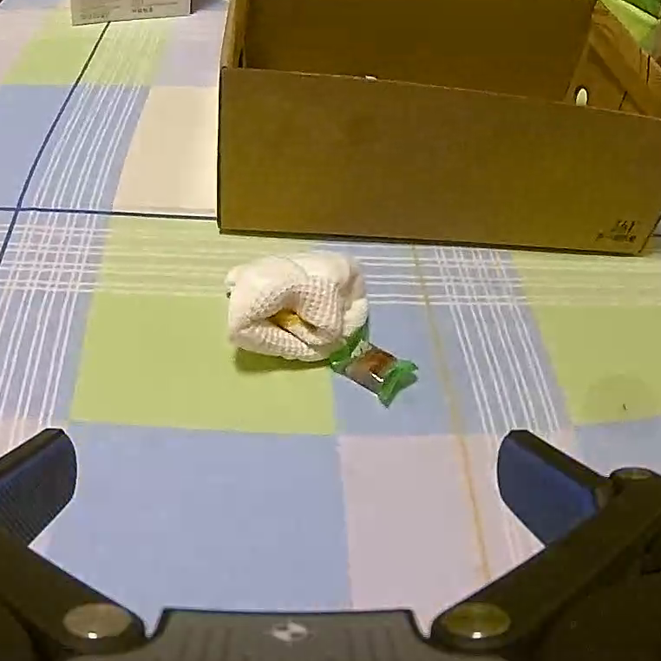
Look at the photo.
Estimate the white cloth seen at (293, 308)'s real width, not how big it looks in the image. Report lengths in millimeters.

59

How far into the scene is the white cloth seen at (293, 308), counting from the camera (millimeters)?

357

Along the viewing direction, how far away is the cardboard box seen at (389, 101) (millimeters)?

365

